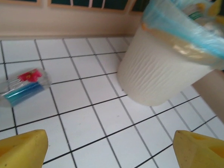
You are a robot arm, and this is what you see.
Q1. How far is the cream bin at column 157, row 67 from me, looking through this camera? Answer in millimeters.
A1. 370

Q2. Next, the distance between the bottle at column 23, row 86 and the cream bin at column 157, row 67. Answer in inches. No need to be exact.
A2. 13

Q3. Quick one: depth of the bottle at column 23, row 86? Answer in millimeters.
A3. 356

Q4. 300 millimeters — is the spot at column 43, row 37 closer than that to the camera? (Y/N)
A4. N.

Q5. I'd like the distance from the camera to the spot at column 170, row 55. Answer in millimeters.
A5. 330

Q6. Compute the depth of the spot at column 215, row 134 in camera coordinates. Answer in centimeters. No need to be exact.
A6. 55

